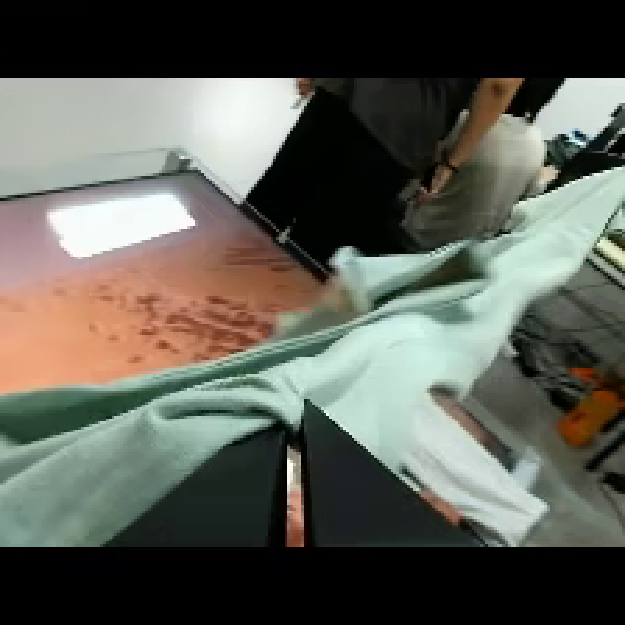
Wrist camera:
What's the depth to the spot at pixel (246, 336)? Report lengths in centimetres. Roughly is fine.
113 centimetres
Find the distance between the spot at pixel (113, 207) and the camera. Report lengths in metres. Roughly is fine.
1.22 metres
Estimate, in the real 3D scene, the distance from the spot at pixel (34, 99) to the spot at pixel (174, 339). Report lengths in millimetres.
656 millimetres
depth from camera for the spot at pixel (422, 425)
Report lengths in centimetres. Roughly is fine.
115 centimetres
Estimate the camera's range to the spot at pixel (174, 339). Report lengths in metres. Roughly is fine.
1.04 metres
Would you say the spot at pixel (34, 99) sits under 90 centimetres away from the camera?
no
